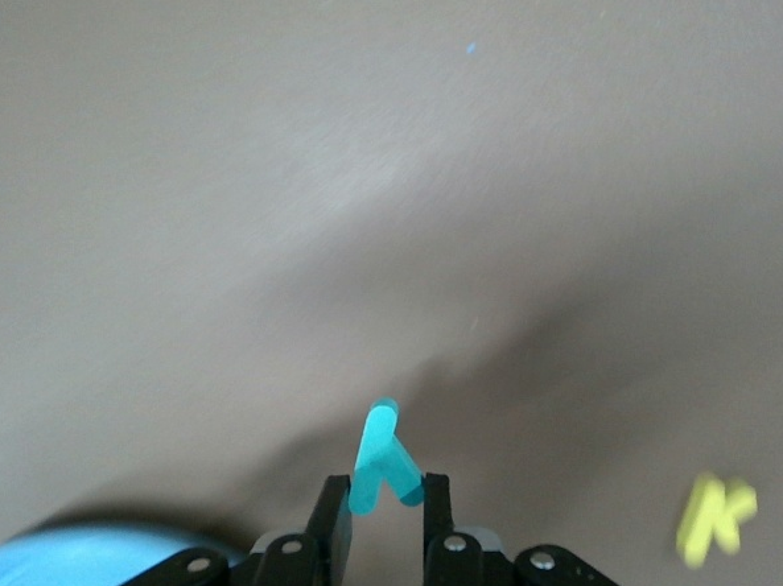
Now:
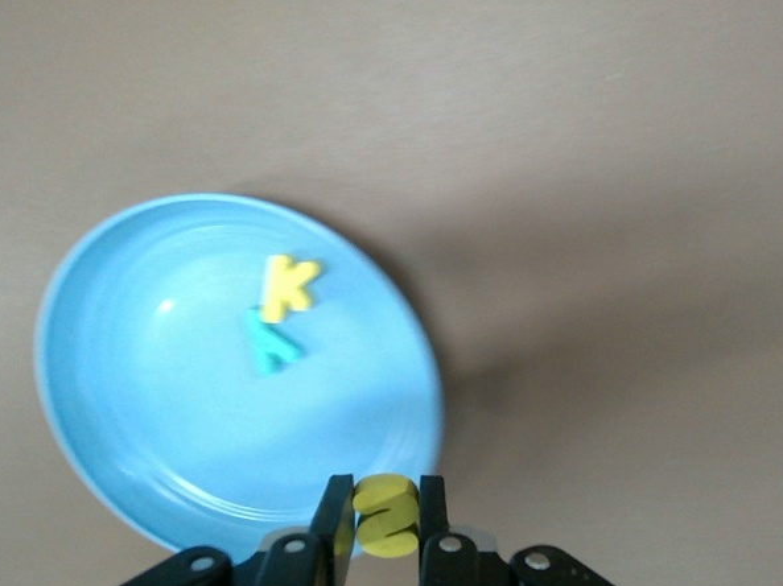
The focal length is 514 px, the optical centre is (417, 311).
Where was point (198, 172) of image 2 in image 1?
[38, 496]
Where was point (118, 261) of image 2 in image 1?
out of view
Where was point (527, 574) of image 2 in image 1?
on the gripper
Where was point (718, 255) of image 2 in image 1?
[623, 488]
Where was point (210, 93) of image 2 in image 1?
[37, 413]
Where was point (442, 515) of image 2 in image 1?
on the gripper
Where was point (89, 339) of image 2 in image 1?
out of view
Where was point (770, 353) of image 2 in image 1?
[702, 574]
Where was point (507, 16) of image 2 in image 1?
[346, 294]
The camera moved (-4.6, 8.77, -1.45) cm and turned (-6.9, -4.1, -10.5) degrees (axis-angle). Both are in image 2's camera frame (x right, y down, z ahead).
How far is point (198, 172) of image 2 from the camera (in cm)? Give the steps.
Match in image 1: (38, 496)
Lens distortion: small
With the camera's turn undone = (38, 496) rotated by (6.9, 4.1, 10.5) degrees = (81, 359)
Shift in y = 359 - 172 = 187 px
Pixels from centre = 359 - 311 = 48 px
Depth = (focal length * move down - pixels from centre * move ahead) / shift = (514 * 8.77 - 48 * (-1.45)) / 187 = (4507.78 - (-69.6)) / 187 = 4577.38 / 187 = 24.5 cm
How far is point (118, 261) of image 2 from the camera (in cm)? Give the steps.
Match in image 1: out of view, so can't triangulate
Estimated depth ≈ 24.1 cm
